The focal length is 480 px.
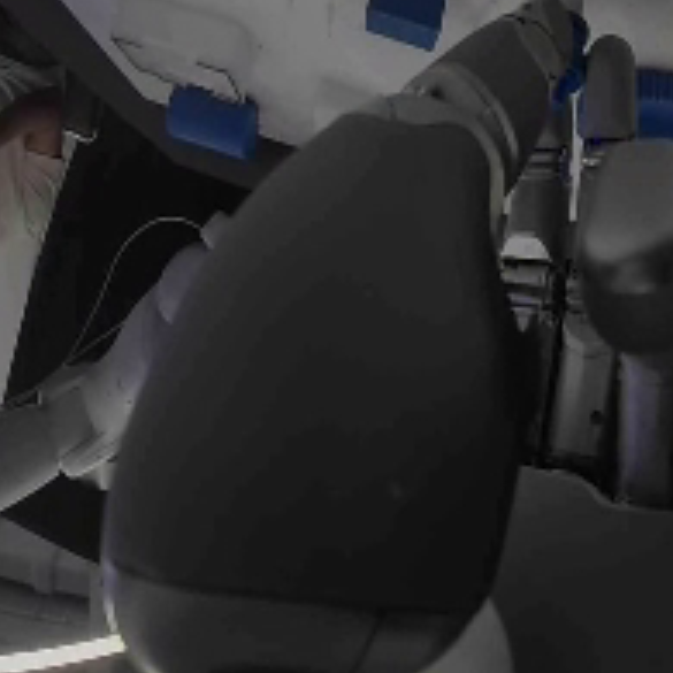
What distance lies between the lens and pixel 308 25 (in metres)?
0.179

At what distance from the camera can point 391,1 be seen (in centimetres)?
10.7

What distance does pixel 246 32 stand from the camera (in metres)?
0.203

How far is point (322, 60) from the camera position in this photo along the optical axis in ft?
0.678

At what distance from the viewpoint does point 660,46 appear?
0.106 metres

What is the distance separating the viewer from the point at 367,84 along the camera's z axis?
214 millimetres

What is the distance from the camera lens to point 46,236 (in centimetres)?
179.6

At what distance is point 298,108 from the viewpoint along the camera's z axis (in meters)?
0.282

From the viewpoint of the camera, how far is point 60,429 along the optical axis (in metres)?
0.598
